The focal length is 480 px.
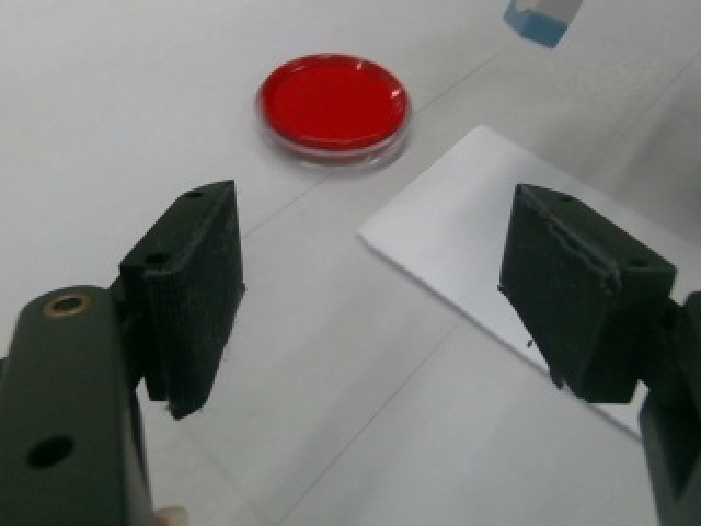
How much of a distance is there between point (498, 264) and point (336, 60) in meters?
0.144

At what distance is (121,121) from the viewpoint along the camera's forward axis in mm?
245

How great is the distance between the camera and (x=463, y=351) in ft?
0.599

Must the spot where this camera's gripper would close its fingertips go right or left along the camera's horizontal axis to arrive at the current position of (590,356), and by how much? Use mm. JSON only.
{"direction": "right", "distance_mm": 37}

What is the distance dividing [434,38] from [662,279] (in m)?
0.278

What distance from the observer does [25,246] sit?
197 mm

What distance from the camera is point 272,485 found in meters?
0.151

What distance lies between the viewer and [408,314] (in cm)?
19.0

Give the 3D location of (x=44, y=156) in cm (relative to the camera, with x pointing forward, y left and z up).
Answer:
(22.7, 14.9, 5.2)

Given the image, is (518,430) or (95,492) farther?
(518,430)

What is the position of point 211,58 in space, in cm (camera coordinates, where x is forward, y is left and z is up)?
(28.2, 8.3, 12.3)

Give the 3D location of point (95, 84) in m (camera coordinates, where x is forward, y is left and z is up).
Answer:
(0.262, 0.143, 0.100)

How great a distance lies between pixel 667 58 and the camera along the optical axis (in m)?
0.314

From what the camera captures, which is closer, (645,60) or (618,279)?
(618,279)

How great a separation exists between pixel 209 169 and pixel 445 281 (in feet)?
0.407

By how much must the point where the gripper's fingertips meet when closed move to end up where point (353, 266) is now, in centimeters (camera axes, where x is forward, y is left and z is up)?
(9.4, 0.1, -0.6)

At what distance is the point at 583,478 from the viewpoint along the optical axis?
15.9 cm

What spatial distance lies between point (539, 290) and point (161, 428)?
130 mm

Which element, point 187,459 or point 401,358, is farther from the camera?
point 401,358

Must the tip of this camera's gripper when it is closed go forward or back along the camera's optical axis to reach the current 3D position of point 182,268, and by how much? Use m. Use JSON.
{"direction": "back", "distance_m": 0.034}

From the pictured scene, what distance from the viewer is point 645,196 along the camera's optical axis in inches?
9.37

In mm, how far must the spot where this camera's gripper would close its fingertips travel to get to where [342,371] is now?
81

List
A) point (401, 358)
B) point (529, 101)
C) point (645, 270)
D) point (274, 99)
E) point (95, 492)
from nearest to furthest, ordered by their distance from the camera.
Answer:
point (95, 492)
point (645, 270)
point (401, 358)
point (274, 99)
point (529, 101)

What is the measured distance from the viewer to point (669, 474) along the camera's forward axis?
0.066 meters

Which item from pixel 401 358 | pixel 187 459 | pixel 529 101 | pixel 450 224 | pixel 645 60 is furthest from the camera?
pixel 645 60

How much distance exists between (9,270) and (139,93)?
121 mm
